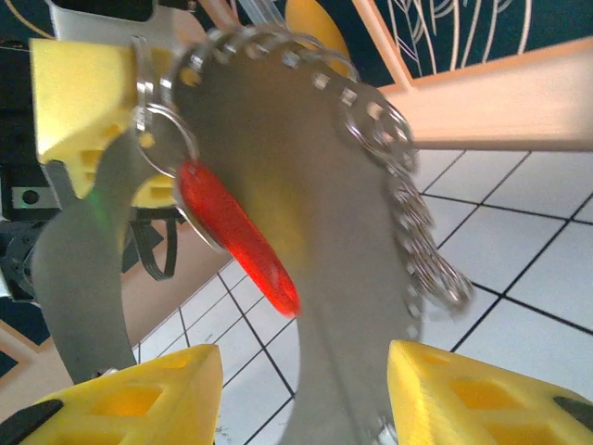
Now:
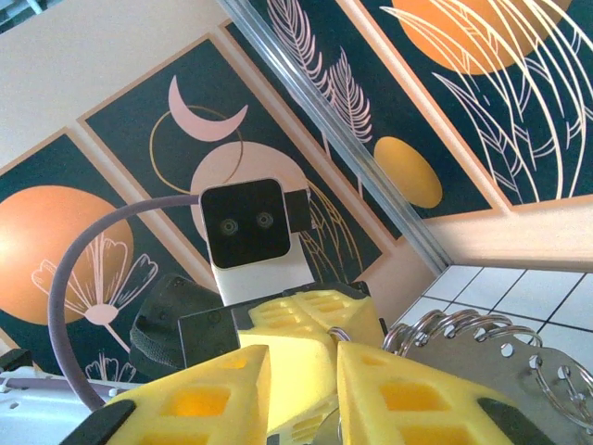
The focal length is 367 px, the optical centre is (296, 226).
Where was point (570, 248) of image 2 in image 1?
[457, 127]
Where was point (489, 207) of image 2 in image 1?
[393, 82]
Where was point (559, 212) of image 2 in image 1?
[451, 86]
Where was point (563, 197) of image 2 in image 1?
[457, 67]
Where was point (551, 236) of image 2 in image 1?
[443, 114]
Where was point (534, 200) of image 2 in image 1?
[431, 72]
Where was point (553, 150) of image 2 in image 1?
[452, 9]
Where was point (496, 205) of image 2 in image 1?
[398, 79]
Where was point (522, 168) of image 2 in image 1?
[423, 32]
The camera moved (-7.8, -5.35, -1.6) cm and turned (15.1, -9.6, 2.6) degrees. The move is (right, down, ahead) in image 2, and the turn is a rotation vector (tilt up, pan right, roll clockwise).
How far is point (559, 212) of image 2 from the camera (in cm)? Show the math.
In image 1: (451, 86)
Lens distortion: small
Corrected for the turn = (451, 86) rotated by (-15.1, 9.6, -2.6) degrees = (511, 174)
Parallax in x = 511 - 559 = -48 px
Pixels from centre = 511 - 296 = 215 px
Depth = (focal length * move right - pixels from centre * move ahead) / parallax = (367 * (-7.8) - 215 * (-1.6)) / (-48) = (-2862.6 - (-344)) / (-48) = -2518.6 / (-48) = 52.5 cm
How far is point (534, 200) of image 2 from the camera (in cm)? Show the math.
In image 1: (431, 72)
Lens distortion: small
Corrected for the turn = (431, 72) rotated by (-15.1, 9.6, -2.6) degrees = (487, 162)
Parallax in x = 487 - 534 = -47 px
Pixels from centre = 487 - 296 = 191 px
Depth = (focal length * move right - pixels from centre * move ahead) / parallax = (367 * (-7.8) - 191 * (-1.6)) / (-47) = (-2862.6 - (-305.6)) / (-47) = -2557 / (-47) = 54.4 cm
